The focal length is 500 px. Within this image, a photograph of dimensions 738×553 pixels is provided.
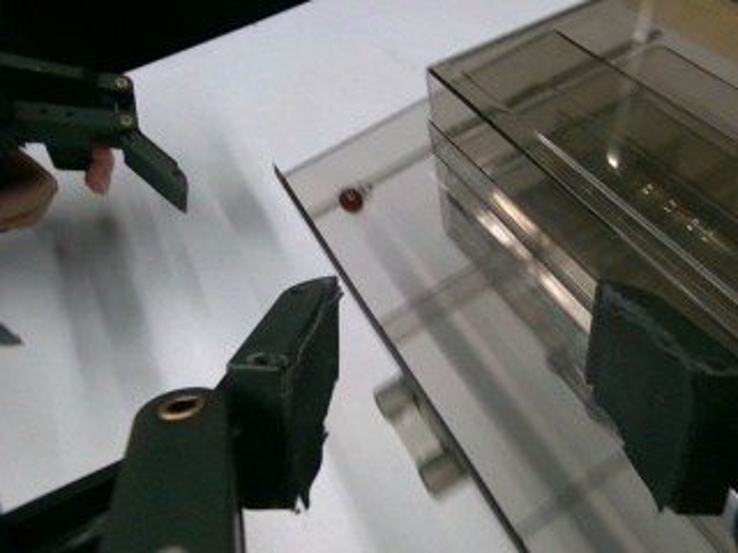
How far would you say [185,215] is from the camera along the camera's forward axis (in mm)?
339

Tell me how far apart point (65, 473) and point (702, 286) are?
0.922ft

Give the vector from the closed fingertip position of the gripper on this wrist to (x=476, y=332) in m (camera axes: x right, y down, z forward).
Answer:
(0.035, 0.022, 0.137)

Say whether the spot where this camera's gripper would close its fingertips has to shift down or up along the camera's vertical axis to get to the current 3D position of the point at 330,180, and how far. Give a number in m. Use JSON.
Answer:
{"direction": "up", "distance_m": 0.045}

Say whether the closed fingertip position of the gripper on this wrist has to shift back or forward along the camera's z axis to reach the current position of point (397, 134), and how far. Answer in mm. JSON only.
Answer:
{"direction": "forward", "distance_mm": 95}

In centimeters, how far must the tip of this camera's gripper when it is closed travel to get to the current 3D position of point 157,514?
7.4

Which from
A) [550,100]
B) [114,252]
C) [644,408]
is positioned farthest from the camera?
[114,252]

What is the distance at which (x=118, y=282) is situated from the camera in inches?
12.50

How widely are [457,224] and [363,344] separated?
3.12 inches

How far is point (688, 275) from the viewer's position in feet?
0.418

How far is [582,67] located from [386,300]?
5.92 inches

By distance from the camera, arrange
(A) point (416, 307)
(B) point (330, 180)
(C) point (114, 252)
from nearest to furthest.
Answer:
(B) point (330, 180)
(A) point (416, 307)
(C) point (114, 252)

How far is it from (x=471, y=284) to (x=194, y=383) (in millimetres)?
153

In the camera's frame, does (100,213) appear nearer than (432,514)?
No

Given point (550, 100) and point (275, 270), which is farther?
point (275, 270)

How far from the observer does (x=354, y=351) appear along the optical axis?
257 mm

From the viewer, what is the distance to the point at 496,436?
0.714 feet

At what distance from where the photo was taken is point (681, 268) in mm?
130

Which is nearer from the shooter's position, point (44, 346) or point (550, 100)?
point (550, 100)

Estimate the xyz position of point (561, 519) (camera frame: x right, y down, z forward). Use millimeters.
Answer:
(77, 98, 194)

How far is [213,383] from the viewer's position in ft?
0.866

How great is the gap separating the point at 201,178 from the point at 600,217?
28.4 centimetres

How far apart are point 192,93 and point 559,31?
0.310m

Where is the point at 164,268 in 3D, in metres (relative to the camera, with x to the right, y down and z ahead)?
(-0.123, -0.005, 0.316)

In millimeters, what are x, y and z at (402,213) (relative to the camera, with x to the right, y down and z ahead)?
(21, -38, 303)

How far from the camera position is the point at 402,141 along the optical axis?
21.0 centimetres

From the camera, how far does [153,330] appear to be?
29.1 centimetres
